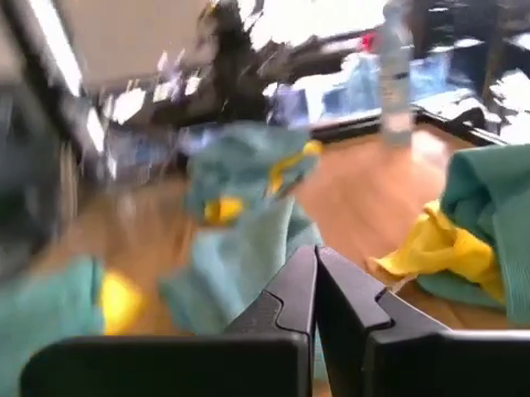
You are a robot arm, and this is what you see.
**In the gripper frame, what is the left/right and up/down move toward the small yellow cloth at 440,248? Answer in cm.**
Right: 12.8 cm; down: 9.7 cm.

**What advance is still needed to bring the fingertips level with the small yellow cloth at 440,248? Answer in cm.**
18.6 cm.

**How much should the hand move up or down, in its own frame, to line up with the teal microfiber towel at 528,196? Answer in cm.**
Down: 4.7 cm.

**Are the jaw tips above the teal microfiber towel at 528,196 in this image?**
No.

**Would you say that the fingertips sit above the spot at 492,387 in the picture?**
Yes.

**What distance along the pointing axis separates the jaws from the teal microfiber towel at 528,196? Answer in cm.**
18.3 cm.

